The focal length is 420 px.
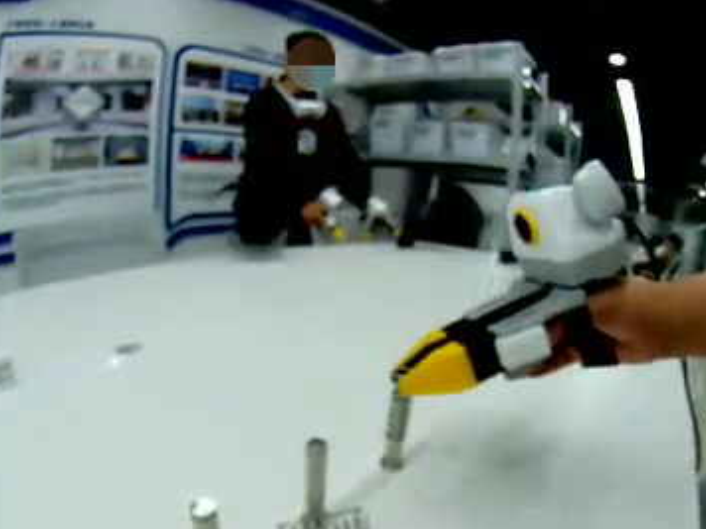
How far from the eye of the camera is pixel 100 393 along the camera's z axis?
34.5 cm

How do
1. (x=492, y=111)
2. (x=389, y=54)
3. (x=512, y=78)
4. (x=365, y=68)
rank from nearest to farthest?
(x=512, y=78)
(x=365, y=68)
(x=492, y=111)
(x=389, y=54)

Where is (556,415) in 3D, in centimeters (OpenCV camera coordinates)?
(20.5, 14.1, 36.5)

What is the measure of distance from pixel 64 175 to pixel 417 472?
7.099 feet

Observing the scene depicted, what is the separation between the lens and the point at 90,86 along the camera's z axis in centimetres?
172.5

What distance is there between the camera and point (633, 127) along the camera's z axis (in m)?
3.732

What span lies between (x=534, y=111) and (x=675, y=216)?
2.428 metres

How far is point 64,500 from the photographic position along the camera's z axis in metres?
0.195

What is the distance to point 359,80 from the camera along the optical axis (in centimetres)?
274.7

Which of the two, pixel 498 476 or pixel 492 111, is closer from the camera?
pixel 498 476

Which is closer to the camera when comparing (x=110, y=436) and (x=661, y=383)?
(x=110, y=436)

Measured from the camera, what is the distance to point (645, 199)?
3.753 meters

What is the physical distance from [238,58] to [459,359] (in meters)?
2.662

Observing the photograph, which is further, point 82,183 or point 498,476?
point 82,183

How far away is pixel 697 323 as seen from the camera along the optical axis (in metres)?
0.220

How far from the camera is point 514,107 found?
2104mm

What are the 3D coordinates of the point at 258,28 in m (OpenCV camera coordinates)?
(-0.587, -1.598, 2.430)

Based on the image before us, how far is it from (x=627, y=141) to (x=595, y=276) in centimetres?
475.9

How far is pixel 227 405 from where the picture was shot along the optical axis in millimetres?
348

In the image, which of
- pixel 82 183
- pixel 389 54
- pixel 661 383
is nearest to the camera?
pixel 661 383

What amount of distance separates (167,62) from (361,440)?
2408 mm

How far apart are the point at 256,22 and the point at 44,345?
261.8 cm

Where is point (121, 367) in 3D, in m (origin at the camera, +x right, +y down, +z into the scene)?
(-0.257, 0.103, 0.406)
